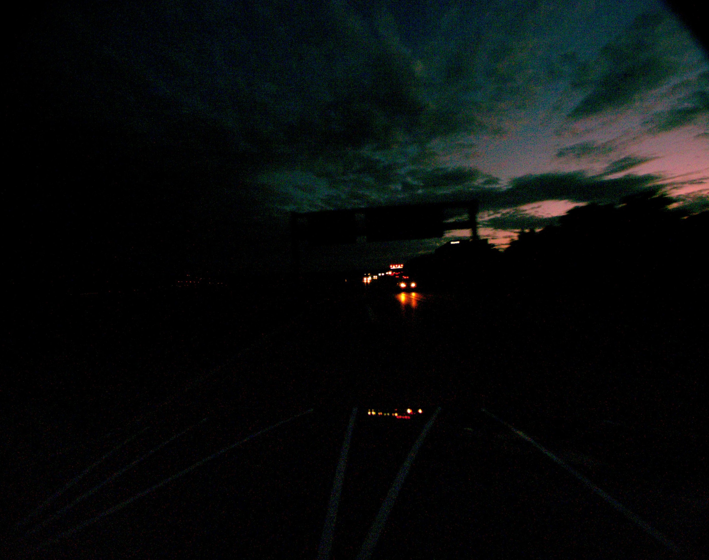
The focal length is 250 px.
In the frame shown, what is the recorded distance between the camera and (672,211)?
99.6 ft

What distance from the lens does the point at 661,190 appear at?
3337cm

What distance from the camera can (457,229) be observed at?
2888 cm

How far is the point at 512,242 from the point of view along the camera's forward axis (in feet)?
203

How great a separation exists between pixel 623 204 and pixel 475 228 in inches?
1016

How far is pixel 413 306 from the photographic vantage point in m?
14.8

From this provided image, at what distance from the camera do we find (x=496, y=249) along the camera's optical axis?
75.1 metres

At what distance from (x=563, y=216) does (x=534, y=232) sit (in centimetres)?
1193

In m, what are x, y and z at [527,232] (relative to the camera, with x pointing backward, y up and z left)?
(-61.18, 12.41, -42.14)

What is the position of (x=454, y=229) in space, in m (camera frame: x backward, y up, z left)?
(-28.87, 6.16, -11.40)

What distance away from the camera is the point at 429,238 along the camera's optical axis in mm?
29525

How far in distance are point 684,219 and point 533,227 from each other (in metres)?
27.2

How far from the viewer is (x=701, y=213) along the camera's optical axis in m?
29.6

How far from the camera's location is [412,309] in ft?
43.0

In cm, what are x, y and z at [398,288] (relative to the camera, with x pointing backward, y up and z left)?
(-3332, -71, -571)
